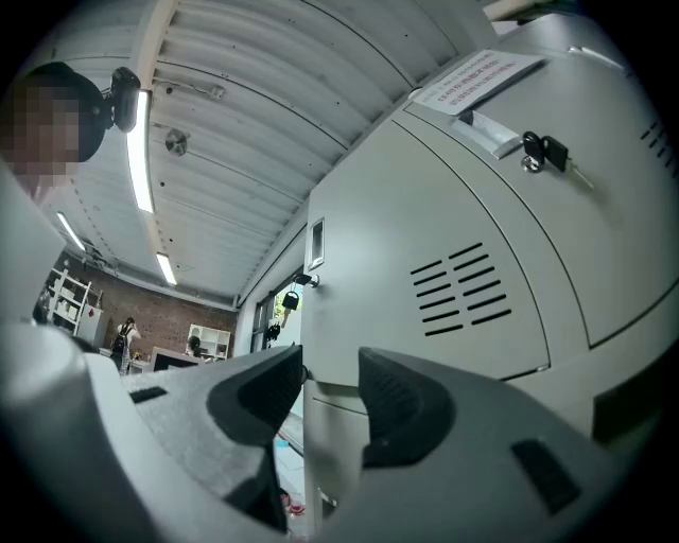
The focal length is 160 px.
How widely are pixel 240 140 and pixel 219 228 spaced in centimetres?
123.7

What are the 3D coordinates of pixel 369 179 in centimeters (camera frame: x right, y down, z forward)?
(6.2, -14.5, 22.9)

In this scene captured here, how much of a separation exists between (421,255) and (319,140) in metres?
1.430

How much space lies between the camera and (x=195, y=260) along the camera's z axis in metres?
2.425

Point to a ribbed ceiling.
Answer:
(245, 116)

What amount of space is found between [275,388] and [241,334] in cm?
379.5

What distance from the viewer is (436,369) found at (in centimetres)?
6.0

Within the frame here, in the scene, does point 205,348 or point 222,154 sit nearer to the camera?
point 222,154

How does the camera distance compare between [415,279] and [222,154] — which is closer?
[415,279]

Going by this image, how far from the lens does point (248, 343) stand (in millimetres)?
3104

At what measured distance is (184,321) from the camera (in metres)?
3.047

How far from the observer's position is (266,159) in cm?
119.7

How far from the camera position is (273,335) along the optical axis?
7.867ft

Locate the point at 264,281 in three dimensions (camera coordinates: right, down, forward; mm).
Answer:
(-1112, 168, 2616)

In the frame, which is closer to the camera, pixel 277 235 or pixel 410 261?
pixel 410 261

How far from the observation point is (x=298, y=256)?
1.979 m

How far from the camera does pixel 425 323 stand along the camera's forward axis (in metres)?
0.123
